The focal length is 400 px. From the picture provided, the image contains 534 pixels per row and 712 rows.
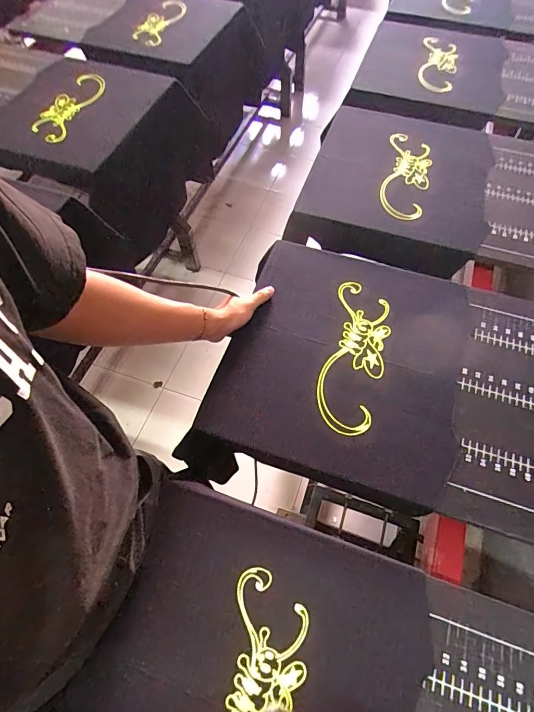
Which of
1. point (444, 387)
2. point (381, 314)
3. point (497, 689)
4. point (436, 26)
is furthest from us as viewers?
point (436, 26)

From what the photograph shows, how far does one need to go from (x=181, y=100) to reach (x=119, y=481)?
1.284m

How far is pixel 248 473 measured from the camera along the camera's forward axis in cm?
90.2

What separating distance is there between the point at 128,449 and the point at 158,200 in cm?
137.8

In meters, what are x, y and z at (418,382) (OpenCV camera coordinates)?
(0.241, 0.041, 0.624)

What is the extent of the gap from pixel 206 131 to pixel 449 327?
3.475 ft

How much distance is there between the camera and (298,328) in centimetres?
66.5

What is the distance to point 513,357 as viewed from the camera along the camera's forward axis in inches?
25.29

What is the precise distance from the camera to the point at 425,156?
0.905 m

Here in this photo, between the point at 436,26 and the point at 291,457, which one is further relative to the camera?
the point at 436,26

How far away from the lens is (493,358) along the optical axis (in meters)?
0.640

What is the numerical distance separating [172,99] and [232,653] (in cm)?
144.3

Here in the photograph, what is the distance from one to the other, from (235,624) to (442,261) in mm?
723

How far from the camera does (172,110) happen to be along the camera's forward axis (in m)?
1.305

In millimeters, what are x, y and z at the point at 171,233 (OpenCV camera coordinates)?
(-416, -534, 1748)

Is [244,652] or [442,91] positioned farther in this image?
[442,91]

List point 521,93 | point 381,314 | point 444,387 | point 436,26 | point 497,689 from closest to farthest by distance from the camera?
point 497,689 < point 444,387 < point 381,314 < point 521,93 < point 436,26

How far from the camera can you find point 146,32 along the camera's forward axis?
4.300 ft

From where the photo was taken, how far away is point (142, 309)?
1.700ft

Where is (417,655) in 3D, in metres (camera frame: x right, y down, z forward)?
(0.171, 0.339, 0.444)

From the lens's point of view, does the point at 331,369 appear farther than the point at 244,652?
Yes

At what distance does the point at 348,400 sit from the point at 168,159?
1.246 metres

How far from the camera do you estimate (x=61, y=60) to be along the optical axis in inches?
51.09
